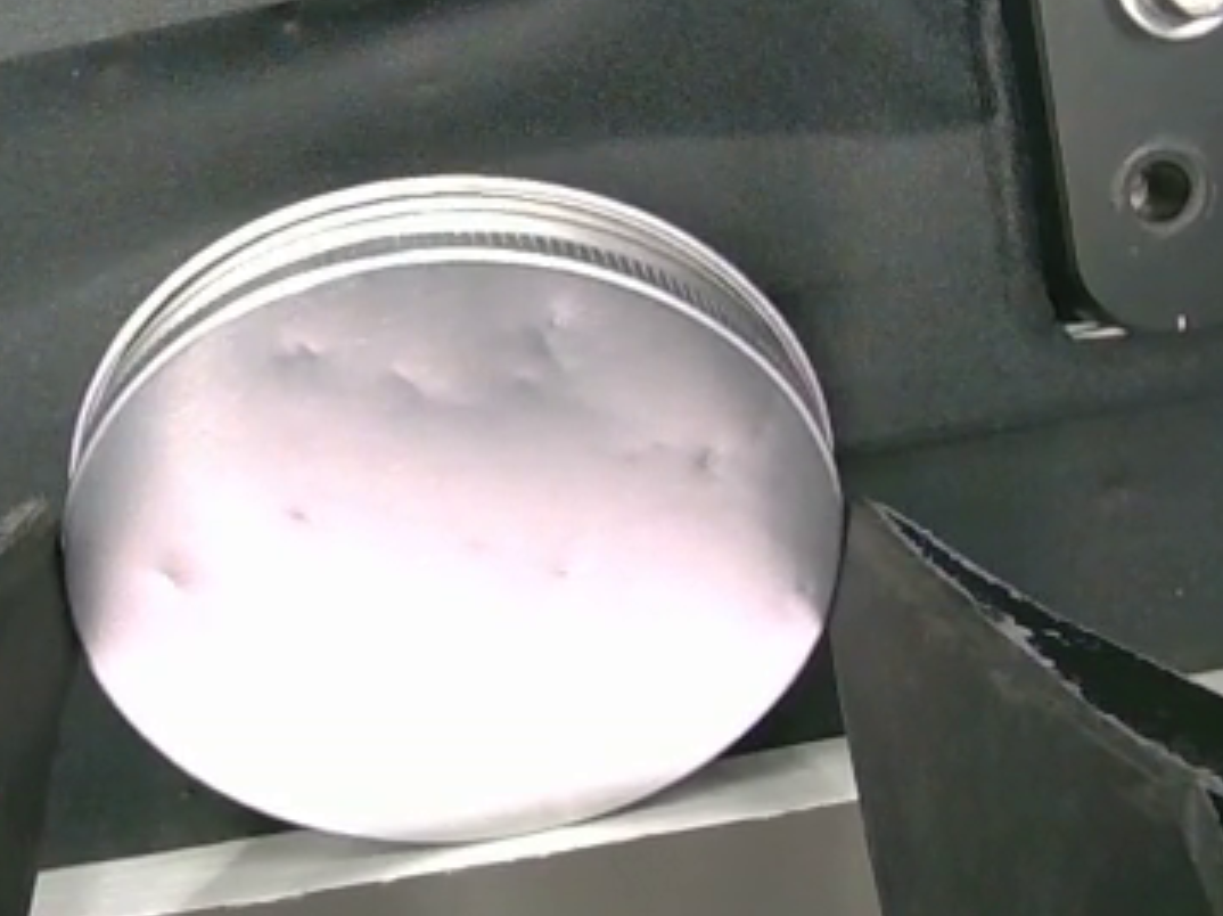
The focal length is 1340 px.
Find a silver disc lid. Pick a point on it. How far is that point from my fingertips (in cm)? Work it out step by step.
Where the fingertips would meet: pixel (461, 549), depth ≈ 14.9 cm
Silver disc lid: pixel (452, 524), depth ≈ 13.5 cm
Ahead = object depth - fingertip depth = 13.5 - 14.9 = -1.4 cm
Right of the fingertips ≈ -0.1 cm
Down from the fingertips ≈ -0.4 cm
Distance = √(ahead² + right² + down²) = √((-1.4)² + (-0.1)² + (-0.4)²) = 1.5 cm
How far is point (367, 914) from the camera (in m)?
0.16
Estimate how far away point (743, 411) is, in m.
0.13
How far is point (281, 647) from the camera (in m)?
0.14
